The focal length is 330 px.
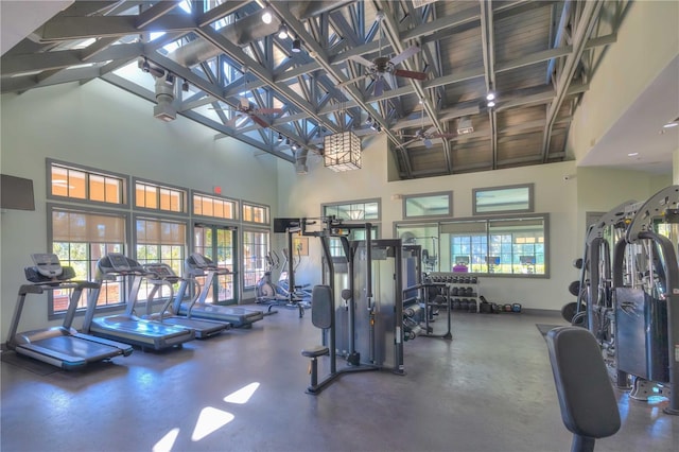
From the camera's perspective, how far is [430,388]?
376 cm

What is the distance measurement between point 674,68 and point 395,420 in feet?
15.5

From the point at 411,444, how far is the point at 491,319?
5.73 meters

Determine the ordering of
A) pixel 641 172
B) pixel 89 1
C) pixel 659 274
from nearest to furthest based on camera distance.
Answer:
pixel 659 274 < pixel 89 1 < pixel 641 172

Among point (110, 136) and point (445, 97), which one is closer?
point (110, 136)

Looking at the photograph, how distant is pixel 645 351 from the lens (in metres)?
3.40

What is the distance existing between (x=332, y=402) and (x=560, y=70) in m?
7.16

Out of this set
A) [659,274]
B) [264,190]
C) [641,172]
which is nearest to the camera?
[659,274]

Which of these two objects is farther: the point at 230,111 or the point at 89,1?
the point at 230,111

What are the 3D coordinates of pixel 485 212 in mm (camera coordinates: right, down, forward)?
(4028, -366, 8984)

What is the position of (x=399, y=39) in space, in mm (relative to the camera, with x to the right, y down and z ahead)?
(908, -2821, 4930)

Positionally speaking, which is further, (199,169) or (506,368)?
(199,169)

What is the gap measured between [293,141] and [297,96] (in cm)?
254

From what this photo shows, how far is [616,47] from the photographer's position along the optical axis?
199 inches

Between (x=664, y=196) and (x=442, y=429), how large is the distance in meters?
3.32

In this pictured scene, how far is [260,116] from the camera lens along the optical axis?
815 cm

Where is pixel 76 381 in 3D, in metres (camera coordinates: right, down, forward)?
(-3.24, 1.92, 4.02)

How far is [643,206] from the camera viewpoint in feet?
11.2

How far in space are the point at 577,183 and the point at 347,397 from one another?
747cm

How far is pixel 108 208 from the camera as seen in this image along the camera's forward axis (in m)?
6.63

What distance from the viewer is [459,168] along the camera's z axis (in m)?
10.8

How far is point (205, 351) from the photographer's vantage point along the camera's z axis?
528cm

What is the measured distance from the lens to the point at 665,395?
10.9 ft
